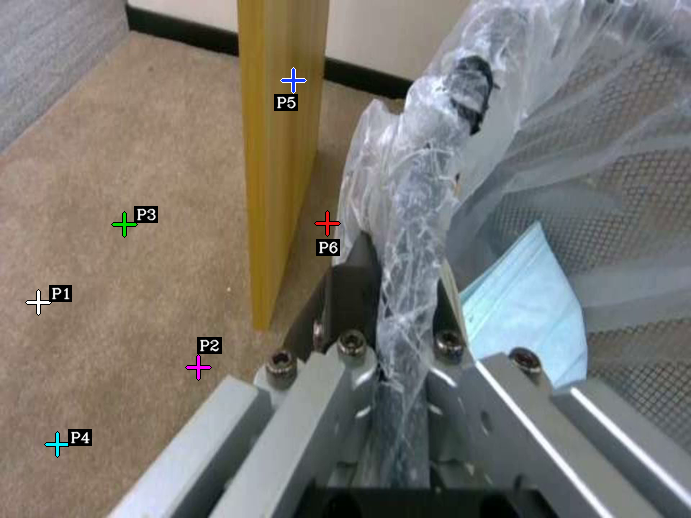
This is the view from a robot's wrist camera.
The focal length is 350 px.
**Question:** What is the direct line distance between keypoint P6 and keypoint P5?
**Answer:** 0.278 meters

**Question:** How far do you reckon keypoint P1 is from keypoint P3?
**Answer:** 0.146 meters

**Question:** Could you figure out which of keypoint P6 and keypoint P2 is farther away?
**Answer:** Keypoint P6

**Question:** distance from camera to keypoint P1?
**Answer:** 0.494 meters

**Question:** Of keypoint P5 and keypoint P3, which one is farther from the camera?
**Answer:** Keypoint P3

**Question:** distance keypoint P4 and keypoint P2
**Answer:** 0.162 meters

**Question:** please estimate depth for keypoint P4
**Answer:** 0.406 meters

